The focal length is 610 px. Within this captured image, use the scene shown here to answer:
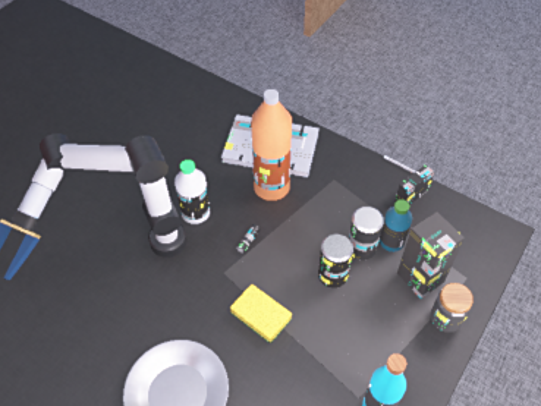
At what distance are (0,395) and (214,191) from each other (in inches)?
24.77

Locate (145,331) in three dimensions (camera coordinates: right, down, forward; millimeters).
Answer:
(-258, 267, 1285)

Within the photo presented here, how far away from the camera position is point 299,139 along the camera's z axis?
5.138ft

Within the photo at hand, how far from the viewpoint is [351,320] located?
129.6 centimetres

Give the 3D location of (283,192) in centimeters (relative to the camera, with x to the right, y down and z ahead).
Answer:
(3.2, -2.5, 147.1)

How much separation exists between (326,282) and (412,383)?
26.6 cm

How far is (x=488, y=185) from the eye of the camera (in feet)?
8.716

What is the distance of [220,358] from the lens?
125.1 centimetres

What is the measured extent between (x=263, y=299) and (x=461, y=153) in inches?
69.43

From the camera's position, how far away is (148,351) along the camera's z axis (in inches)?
48.69

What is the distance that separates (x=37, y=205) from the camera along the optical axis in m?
1.240

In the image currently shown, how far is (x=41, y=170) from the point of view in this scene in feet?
4.088

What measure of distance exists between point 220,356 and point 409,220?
48.8 cm

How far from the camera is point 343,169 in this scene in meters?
1.533
